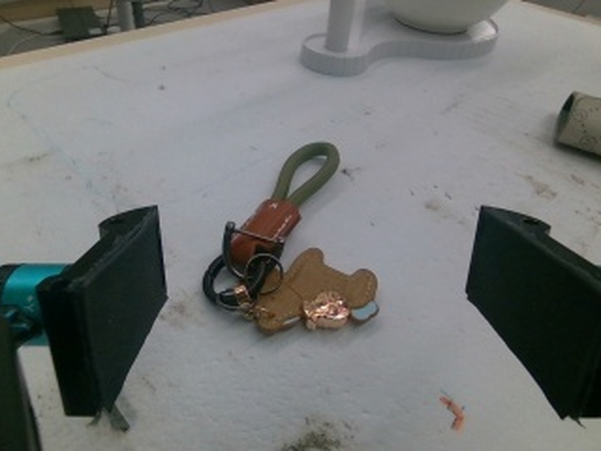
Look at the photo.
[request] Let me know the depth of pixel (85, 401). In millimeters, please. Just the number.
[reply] 69
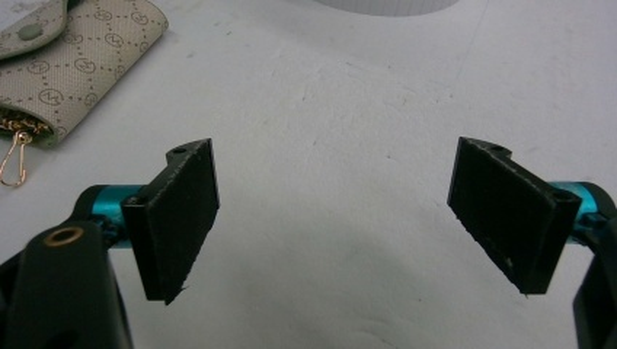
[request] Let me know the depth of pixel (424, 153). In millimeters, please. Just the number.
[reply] 159
